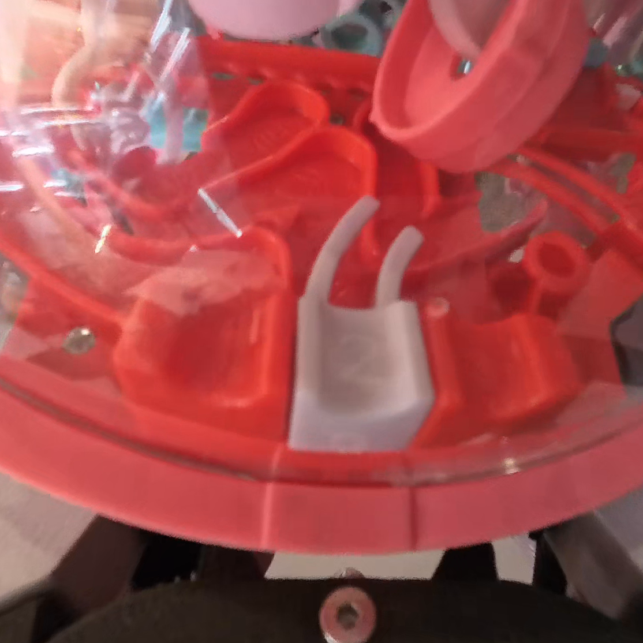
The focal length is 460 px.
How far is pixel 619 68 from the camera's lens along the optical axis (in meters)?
0.057

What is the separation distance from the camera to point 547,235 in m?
0.059

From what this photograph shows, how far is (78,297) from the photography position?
0.060m

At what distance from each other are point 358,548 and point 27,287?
0.052 m

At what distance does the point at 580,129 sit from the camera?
58mm

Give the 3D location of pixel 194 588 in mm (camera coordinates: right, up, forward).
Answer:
(-14, -29, 55)

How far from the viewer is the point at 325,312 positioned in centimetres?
5.7

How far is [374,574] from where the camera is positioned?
1.220ft

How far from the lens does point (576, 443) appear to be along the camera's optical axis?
59mm

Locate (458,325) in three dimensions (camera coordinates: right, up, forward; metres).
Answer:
(0.018, 0.000, 0.057)

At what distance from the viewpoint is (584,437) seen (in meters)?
0.059

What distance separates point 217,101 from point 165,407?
0.038 m

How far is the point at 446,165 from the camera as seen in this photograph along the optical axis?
6.2 centimetres

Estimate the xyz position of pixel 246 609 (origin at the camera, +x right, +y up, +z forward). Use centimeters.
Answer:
(-0.8, -3.0, 5.2)
